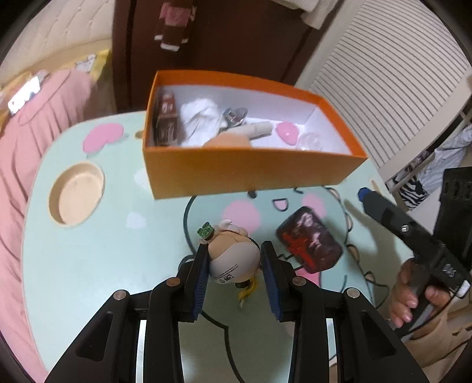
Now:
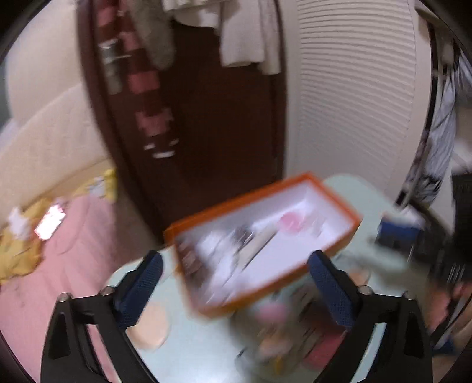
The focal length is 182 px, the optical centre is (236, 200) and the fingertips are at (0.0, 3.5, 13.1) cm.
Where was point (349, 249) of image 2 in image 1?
[338, 188]
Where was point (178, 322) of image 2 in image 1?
[114, 195]
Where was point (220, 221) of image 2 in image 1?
[213, 93]
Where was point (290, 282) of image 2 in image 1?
[271, 180]
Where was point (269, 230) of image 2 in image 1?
[262, 126]
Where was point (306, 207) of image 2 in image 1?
[304, 129]
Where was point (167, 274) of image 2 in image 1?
[125, 136]
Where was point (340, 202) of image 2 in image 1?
[346, 133]
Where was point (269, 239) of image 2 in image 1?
[258, 136]
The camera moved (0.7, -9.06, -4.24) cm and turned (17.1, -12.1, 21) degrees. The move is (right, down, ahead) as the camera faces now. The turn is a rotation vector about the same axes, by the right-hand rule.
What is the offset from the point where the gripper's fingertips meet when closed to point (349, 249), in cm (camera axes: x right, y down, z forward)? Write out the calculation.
In image 1: (338, 188)
Lens distortion: too large to triangulate
Depth ~ 24.2 cm
Right of the camera ~ 17.9 cm
Down from the camera ~ 7.9 cm
From the fingertips = (right, down, depth) - fingertips = (17.9, 7.9, 24.2) - (0.0, 3.5, 13.1) = (17.9, 4.4, 11.1) cm
Would closing now pinch that exact spot? no
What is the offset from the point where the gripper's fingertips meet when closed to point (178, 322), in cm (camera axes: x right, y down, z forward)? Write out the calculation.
In image 1: (114, 195)
Lens distortion: too large to triangulate
Depth ~ 19.4 cm
Right of the camera ~ -7.7 cm
Down from the camera ~ 16.4 cm
From the fingertips = (right, down, depth) - fingertips = (-7.7, 16.4, 19.4) - (0.0, 3.5, 13.1) = (-7.7, 12.9, 6.3) cm
Would closing now pinch that exact spot? no
